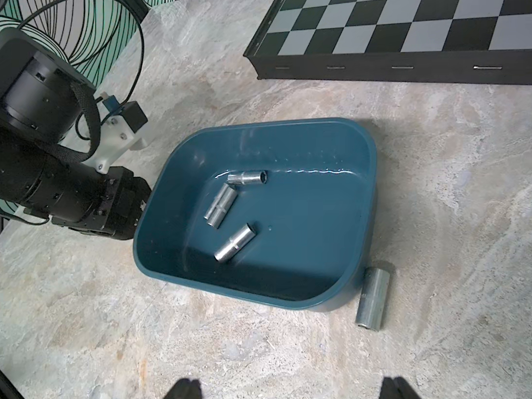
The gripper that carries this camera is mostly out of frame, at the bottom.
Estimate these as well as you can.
side offset from the gripper to the silver socket @ (245, 234):
0.042 m left
gripper approach distance the silver socket @ (245, 234):
0.230 m
